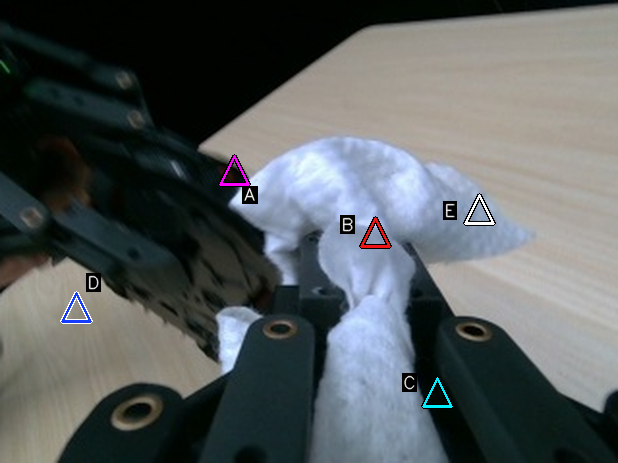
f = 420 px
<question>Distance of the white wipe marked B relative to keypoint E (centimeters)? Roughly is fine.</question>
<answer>about 3 centimeters</answer>
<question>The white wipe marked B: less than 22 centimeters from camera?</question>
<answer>yes</answer>
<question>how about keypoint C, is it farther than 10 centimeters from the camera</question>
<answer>no</answer>
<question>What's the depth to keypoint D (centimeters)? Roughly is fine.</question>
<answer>about 37 centimeters</answer>
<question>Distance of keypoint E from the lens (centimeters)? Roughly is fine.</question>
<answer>about 11 centimeters</answer>
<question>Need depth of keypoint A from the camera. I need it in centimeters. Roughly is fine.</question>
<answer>about 14 centimeters</answer>
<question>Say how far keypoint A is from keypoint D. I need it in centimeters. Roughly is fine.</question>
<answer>about 31 centimeters</answer>
